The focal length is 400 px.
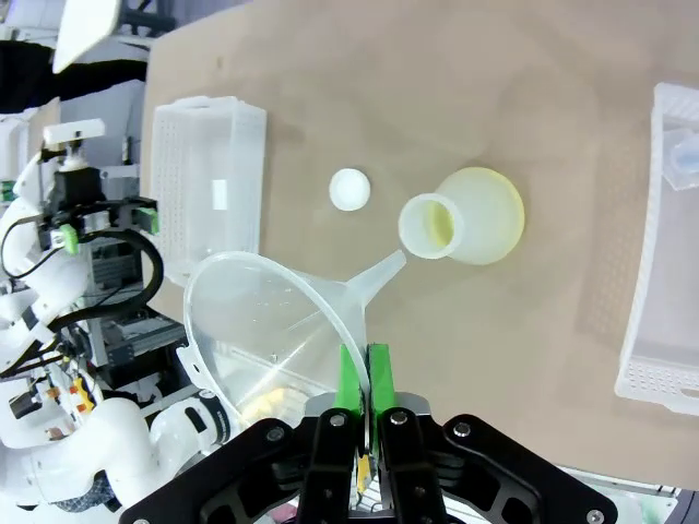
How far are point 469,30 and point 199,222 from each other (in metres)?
0.53

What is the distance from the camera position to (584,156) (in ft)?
1.15

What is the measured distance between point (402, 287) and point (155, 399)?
9.054 ft

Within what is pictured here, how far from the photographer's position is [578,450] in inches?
15.54

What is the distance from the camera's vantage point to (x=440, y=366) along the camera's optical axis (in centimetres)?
47.6

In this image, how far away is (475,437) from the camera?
0.310ft

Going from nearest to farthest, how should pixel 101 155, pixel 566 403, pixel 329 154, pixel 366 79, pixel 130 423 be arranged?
1. pixel 566 403
2. pixel 366 79
3. pixel 329 154
4. pixel 130 423
5. pixel 101 155

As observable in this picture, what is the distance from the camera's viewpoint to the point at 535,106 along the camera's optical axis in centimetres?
36.5

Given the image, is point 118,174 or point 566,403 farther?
point 118,174

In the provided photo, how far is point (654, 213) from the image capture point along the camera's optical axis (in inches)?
10.74

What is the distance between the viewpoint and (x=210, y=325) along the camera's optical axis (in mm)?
171

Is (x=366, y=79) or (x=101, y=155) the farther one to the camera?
(x=101, y=155)

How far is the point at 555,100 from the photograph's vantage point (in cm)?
35.3

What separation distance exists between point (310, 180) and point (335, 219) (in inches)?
2.61

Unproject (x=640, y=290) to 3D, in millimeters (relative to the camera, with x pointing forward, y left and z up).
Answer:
(294, -265, -22)

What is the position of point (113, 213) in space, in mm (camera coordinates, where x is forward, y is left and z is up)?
(383, 267, 60)

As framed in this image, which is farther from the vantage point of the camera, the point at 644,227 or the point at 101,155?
the point at 101,155

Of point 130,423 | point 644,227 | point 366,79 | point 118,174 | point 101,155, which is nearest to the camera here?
point 644,227

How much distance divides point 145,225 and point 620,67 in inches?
20.86

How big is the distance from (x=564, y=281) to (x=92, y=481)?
2.682ft

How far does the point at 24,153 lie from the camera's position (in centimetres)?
133.9

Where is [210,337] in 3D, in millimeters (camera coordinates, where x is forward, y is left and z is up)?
(173, 66, -33)

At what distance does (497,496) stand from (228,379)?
132 millimetres
